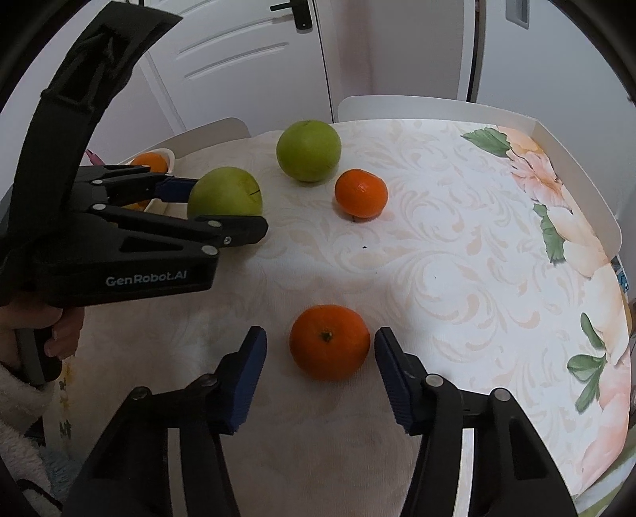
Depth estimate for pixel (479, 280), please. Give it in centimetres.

Roughly 13.0 centimetres

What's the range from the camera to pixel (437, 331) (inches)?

Roughly 4.8 inches

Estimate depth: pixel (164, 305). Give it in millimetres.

Roughly 155 millimetres

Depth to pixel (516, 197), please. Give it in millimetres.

Roughly 159 millimetres

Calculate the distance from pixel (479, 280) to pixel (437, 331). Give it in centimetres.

Roughly 4.6 centimetres

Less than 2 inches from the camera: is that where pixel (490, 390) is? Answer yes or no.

No

